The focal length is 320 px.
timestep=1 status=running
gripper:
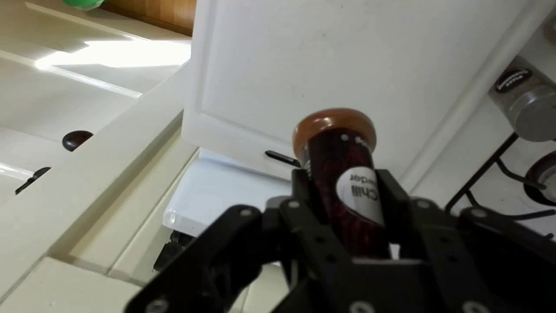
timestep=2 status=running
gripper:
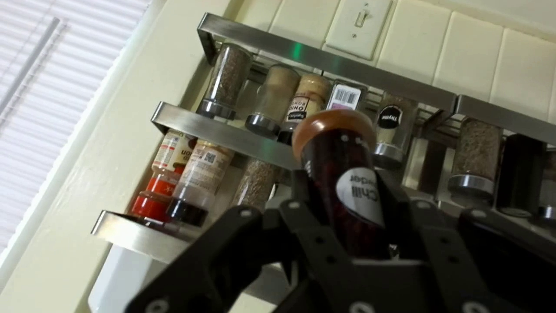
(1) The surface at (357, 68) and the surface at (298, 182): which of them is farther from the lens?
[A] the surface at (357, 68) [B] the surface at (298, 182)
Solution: A
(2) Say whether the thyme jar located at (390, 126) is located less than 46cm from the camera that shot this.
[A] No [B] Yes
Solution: B
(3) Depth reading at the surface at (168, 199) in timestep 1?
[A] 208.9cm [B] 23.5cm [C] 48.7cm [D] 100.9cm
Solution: C
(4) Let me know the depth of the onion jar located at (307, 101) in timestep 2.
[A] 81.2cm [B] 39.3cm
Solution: B
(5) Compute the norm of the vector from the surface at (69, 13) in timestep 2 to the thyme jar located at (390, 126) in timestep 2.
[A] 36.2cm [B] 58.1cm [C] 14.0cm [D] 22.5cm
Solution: B
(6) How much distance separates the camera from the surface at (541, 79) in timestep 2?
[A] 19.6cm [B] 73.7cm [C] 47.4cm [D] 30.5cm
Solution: C
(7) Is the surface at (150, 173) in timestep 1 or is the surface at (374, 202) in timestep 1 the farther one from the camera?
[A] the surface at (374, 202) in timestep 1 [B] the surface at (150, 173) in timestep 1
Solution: B
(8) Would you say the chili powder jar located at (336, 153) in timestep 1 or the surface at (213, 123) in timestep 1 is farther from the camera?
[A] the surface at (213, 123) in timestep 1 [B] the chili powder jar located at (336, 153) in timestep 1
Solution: A
